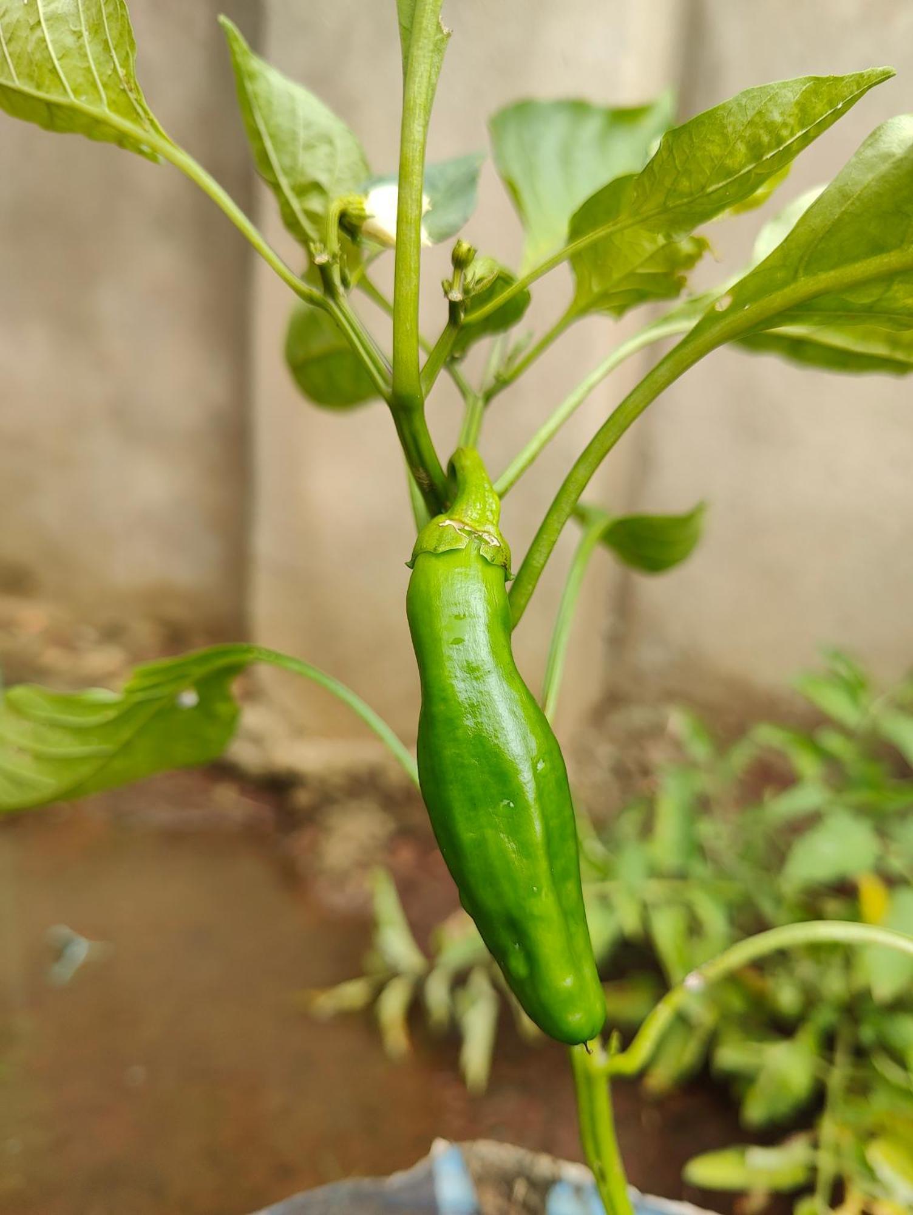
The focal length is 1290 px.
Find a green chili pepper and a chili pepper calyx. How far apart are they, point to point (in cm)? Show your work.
Green chili pepper: at (499, 764), depth ≈ 21.1 cm
Chili pepper calyx: at (467, 515), depth ≈ 21.8 cm
Gap across the image ≈ 4.1 cm
Depth gap = 21.8 − 21.1 = 0.7 cm
Total distance = √(gap across the image² + depth gap²) = √(4.1² + 0.7²) = 4.2 cm
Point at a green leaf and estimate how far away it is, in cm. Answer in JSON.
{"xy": [702, 176], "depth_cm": 23.8}
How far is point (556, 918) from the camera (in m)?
0.218
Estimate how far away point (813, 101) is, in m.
0.224
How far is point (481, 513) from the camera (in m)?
0.220
